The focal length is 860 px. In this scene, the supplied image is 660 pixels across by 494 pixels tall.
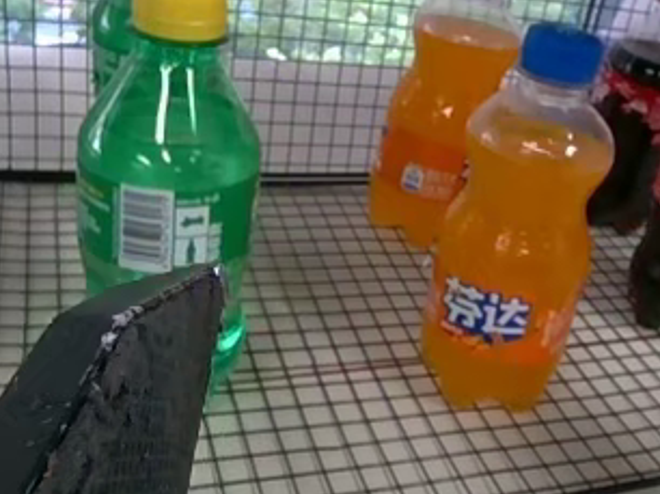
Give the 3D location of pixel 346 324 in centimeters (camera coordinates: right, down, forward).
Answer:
(0.8, 3.5, 39.1)

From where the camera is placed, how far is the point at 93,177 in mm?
278

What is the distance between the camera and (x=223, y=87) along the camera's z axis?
11.15 inches

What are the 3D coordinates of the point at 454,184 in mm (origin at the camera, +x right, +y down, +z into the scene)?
(63, -32, 426)

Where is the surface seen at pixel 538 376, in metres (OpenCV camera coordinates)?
(0.085, 0.053, 0.340)

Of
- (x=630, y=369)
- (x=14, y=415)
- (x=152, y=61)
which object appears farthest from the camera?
(x=630, y=369)

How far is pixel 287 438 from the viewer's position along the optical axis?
1.068ft

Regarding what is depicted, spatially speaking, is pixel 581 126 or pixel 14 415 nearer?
pixel 14 415

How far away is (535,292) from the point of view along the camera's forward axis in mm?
317

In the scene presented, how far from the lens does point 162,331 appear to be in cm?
8.5

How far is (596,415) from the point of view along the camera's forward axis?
358mm

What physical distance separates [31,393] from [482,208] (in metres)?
0.260

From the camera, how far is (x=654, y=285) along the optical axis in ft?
1.325

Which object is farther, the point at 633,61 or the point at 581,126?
the point at 633,61

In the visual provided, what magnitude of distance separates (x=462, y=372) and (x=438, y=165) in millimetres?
123

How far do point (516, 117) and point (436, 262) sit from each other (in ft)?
0.219

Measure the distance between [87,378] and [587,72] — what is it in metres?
0.261

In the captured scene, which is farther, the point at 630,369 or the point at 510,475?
the point at 630,369

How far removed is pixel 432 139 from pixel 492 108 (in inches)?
4.18

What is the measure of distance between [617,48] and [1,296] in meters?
0.337

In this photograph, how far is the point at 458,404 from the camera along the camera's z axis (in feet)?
1.144

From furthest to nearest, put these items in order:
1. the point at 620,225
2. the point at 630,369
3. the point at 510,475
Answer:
the point at 620,225, the point at 630,369, the point at 510,475

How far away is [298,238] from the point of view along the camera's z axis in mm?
446
